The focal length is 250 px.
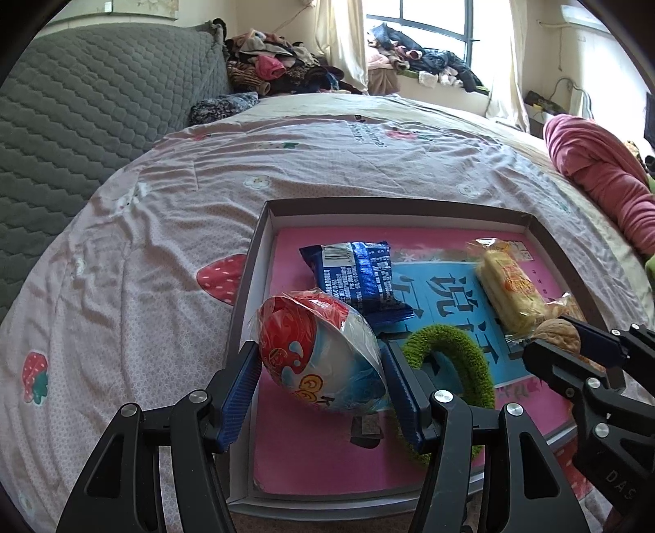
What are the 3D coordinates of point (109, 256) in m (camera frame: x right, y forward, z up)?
(-0.249, 0.216, 0.029)

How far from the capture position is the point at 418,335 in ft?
0.455

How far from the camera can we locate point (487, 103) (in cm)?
178.5

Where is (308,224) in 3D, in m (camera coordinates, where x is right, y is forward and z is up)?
(-0.014, 0.229, 0.052)

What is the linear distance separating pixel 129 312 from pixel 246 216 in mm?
149

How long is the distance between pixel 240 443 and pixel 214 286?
0.408ft

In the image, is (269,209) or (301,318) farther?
(269,209)

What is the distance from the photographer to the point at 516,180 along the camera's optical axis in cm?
33.8

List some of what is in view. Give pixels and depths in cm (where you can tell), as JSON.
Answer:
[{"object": "shallow box lid", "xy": [393, 207], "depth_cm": 22.5}, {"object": "pink blanket", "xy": [594, 172]}, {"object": "strawberry-print sheet", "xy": [172, 254], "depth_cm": 21.3}, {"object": "wrapped egg-shaped treat", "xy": [324, 357], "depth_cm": 9.7}]

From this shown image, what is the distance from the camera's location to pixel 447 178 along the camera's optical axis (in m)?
0.300

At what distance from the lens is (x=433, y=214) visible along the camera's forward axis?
0.748ft

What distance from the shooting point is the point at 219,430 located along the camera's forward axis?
64 millimetres

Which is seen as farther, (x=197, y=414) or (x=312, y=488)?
(x=312, y=488)

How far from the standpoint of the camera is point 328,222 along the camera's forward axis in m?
0.229

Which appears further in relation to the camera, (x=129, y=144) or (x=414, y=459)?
(x=129, y=144)

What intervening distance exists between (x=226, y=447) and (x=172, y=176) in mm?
408

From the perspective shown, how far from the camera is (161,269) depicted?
0.661ft
